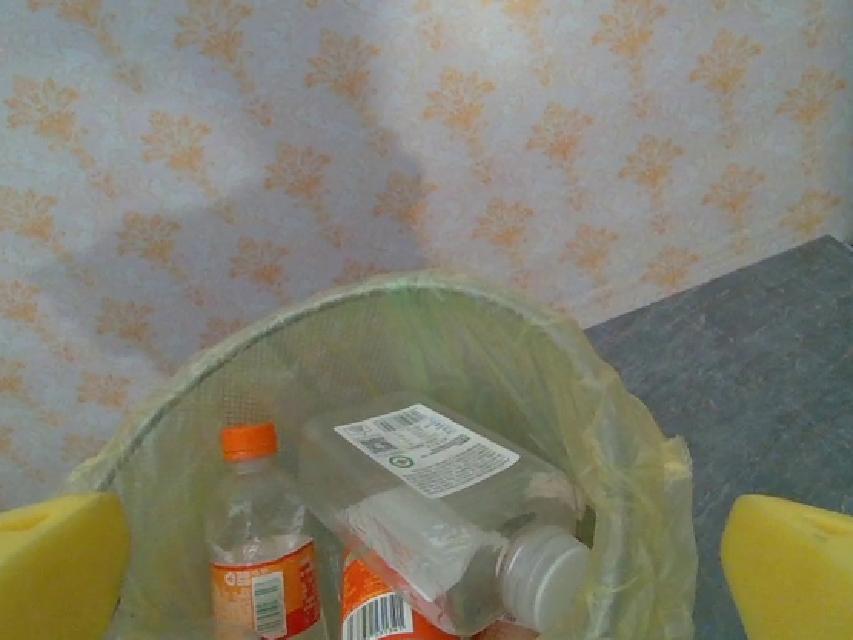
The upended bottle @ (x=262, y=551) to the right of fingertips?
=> no
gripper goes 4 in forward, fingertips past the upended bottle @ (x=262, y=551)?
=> no
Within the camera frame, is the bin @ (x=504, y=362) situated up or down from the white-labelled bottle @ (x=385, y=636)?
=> up
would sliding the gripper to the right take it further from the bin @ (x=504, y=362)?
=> no
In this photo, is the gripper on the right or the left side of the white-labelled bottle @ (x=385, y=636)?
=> right
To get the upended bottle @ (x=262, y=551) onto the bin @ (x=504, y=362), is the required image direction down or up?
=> up
